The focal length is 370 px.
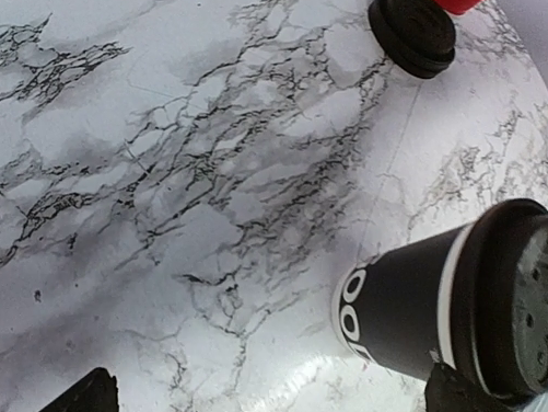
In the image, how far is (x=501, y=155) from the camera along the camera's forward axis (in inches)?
12.93

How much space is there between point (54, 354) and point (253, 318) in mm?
104

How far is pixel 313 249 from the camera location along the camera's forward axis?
0.214 m

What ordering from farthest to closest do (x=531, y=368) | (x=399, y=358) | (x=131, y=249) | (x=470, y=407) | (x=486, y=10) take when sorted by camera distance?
(x=486, y=10), (x=131, y=249), (x=399, y=358), (x=531, y=368), (x=470, y=407)

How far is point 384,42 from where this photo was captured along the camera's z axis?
279 mm

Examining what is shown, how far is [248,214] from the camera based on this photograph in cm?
20.2

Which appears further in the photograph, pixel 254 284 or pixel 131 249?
pixel 254 284

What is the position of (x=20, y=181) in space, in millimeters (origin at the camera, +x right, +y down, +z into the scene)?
(-127, -12, 154)

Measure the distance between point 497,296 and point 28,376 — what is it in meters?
0.199

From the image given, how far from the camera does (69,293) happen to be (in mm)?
155

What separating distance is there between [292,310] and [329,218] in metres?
0.060

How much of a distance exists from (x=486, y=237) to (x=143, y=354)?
0.521ft

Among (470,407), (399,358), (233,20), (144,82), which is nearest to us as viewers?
(470,407)

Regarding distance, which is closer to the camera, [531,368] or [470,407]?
[470,407]

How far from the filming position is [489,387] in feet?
0.340

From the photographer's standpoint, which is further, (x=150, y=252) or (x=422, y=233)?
(x=422, y=233)

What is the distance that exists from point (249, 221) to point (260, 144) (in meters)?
0.047

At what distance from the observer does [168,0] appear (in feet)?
0.691

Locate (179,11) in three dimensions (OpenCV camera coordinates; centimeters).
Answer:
(-6.1, -12.6, 21.2)

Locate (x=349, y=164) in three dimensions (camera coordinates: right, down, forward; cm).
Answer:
(5.0, -2.7, 23.9)

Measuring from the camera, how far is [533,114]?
0.394 meters

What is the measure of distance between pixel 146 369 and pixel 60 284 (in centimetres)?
5.9

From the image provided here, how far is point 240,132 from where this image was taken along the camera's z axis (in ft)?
0.692
